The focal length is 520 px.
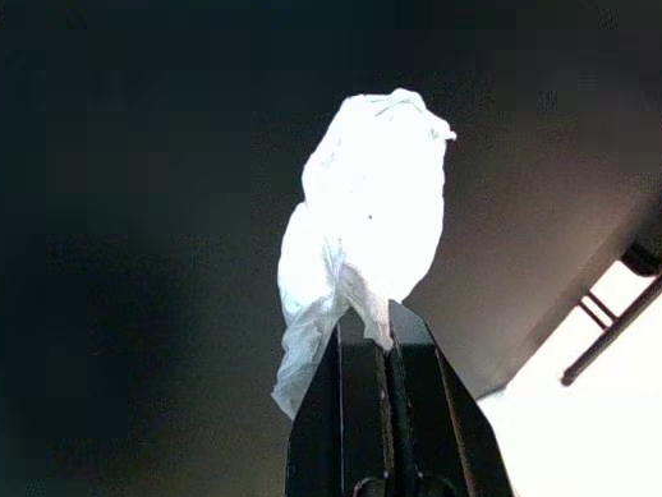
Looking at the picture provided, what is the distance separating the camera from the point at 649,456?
3.328ft

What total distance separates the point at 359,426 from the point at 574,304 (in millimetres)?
819

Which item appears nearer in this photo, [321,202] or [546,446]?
[321,202]

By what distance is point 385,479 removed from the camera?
6.6 cm

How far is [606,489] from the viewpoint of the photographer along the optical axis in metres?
0.940

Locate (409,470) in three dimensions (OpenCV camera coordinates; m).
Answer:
(0.010, 0.030, 0.069)

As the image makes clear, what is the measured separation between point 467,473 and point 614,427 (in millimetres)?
1171

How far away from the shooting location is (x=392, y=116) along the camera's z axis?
0.393 feet

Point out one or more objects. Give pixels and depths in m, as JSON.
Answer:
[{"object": "crumpled white tissue", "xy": [363, 234], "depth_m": 0.111}]

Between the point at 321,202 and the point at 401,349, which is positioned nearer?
the point at 401,349

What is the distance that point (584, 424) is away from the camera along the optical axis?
102.9 cm

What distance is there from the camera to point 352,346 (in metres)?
0.086

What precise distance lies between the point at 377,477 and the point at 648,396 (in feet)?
4.258

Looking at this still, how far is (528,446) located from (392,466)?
1.023 m

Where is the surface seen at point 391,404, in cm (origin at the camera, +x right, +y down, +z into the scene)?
(0.9, 2.3, 7.7)

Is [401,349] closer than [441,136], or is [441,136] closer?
[401,349]

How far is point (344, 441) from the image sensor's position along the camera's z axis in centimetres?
7.0

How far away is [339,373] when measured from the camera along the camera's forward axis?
0.080 m
